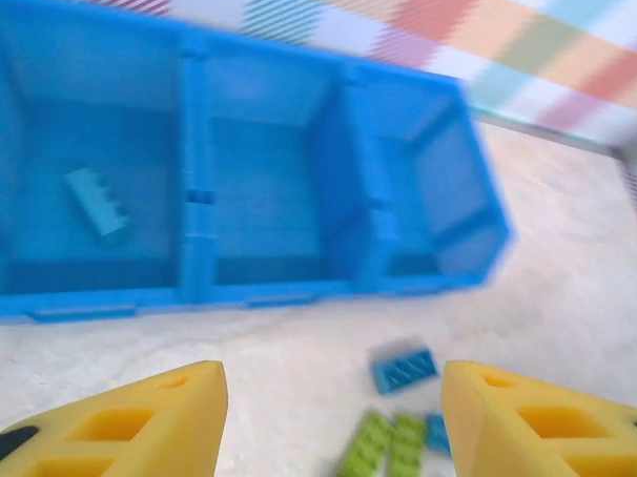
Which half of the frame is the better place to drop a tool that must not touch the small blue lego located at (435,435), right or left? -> left
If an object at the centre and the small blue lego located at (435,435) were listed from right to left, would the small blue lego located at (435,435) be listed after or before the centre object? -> before
